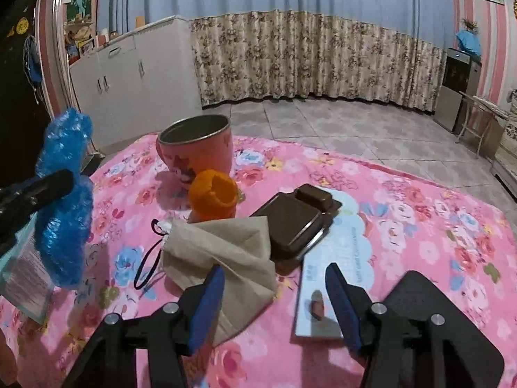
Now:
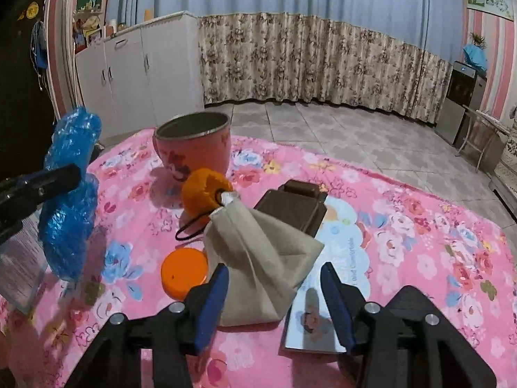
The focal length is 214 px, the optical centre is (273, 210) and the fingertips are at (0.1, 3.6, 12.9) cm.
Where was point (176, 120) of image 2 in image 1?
[177, 125]
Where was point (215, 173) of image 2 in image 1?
[220, 174]
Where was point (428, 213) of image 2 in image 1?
[428, 200]
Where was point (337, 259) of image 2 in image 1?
[341, 247]
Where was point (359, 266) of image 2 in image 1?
[362, 254]
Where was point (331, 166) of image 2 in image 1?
[331, 160]
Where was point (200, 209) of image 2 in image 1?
[208, 209]
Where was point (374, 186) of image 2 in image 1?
[374, 177]
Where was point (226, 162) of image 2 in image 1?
[229, 163]
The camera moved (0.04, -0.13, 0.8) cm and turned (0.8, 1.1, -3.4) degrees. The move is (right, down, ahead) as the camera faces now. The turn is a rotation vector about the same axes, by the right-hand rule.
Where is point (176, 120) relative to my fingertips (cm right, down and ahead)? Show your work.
Same point in image 1: (177, 125)
Lens distortion: too large to triangulate
Depth ≈ 20.8 cm
Right of the camera ≈ -10.9 cm
Down from the camera ≈ -10.1 cm
From the fingertips = (right, down, depth) - fingertips = (-10.9, -10.1, 20.8) - (0.1, 3.6, 12.9) = (-11.0, -13.7, 7.9) cm
If I closed now, would that point be between the fingertips? no
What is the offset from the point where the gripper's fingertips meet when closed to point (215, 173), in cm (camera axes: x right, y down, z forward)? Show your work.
Same point in image 1: (220, 174)
Lens distortion: small
Without the rotation = (220, 174) rotated by (-0.8, -1.1, 3.4) degrees = (218, 174)
Parallax in x = 218 - 215 = 3 px, too small to triangulate
Depth ≈ 17.1 cm
Right of the camera ≈ -4.8 cm
Down from the camera ≈ -3.1 cm
From the fingertips = (right, down, depth) - fingertips = (-4.8, -3.1, 17.1) - (0.1, 3.6, 12.9) = (-4.9, -6.7, 4.2) cm
If I closed now, would that point be between the fingertips? no
